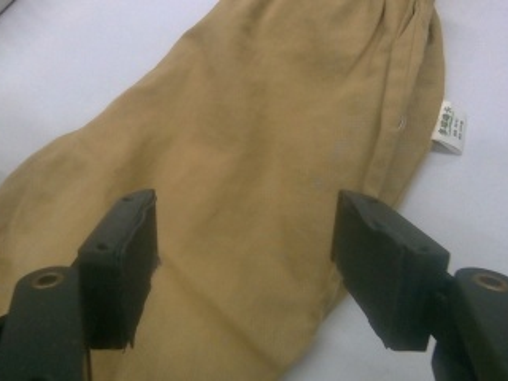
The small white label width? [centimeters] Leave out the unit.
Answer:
1.5
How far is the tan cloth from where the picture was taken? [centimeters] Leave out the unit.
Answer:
18.9
